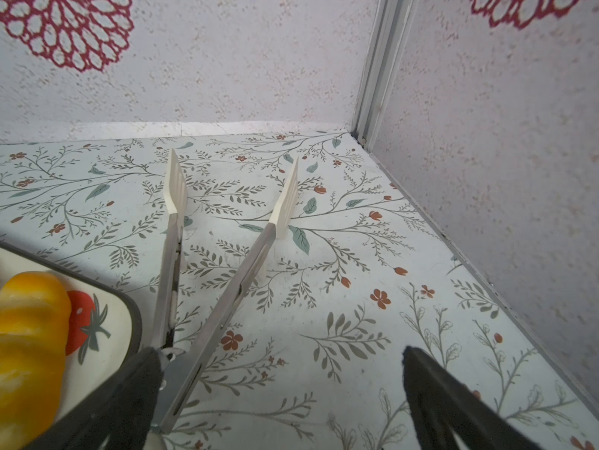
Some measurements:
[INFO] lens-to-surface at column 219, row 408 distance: 6 inches.
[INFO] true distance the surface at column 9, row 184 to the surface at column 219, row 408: 14 inches.
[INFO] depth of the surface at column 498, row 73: 11 inches.
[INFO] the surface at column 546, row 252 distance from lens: 10 inches.
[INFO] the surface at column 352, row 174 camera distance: 14 inches.
